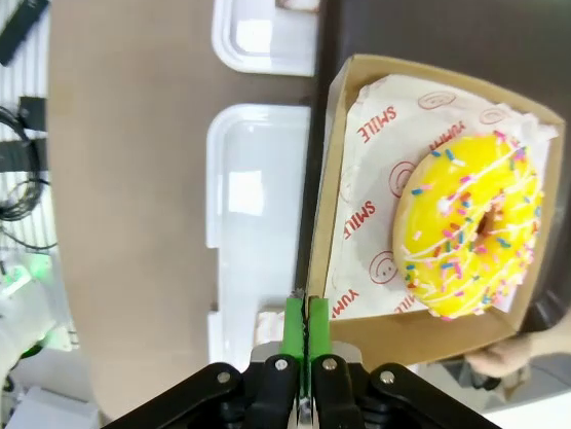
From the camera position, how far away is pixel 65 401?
5.545ft

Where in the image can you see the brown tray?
[564, 31]

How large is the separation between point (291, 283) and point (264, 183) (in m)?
0.14

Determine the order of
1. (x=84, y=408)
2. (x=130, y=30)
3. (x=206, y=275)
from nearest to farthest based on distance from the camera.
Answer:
(x=130, y=30), (x=206, y=275), (x=84, y=408)

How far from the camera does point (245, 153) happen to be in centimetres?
45.6

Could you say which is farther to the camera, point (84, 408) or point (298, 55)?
point (84, 408)

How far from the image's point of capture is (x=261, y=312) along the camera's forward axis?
1.647 feet

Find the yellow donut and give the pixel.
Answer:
(467,225)

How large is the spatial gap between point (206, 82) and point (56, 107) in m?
0.22

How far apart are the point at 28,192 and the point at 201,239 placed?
409 mm

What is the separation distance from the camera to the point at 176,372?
1.830ft

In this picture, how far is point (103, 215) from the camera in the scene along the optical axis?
18.75 inches

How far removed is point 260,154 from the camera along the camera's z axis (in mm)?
457

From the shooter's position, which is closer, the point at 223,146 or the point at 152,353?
the point at 223,146

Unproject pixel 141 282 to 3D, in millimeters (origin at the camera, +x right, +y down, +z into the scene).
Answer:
(-210, 97, 507)

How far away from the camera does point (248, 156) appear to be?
0.46m

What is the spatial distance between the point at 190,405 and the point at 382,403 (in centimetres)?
5.4

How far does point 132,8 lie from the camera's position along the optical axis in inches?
15.60

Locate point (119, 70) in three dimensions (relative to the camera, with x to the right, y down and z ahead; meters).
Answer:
(-0.212, -0.184, 0.420)
